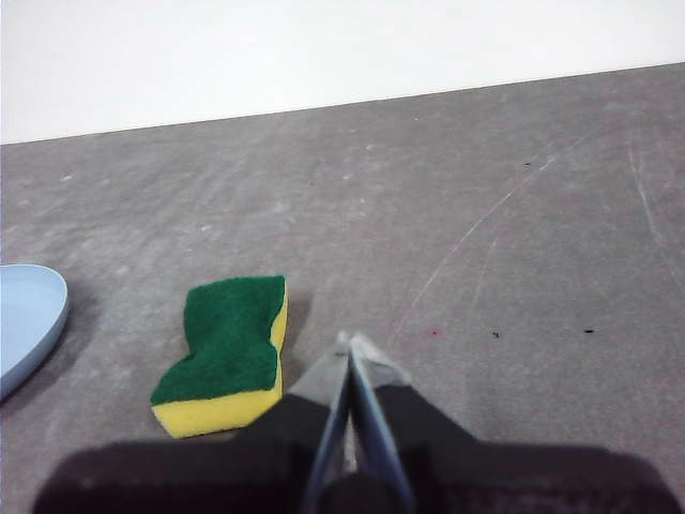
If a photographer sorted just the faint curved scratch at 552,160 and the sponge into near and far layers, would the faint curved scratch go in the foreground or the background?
the background
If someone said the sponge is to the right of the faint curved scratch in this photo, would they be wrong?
yes
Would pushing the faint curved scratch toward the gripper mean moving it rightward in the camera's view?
no
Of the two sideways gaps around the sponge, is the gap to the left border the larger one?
no
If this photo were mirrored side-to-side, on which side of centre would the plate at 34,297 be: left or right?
right
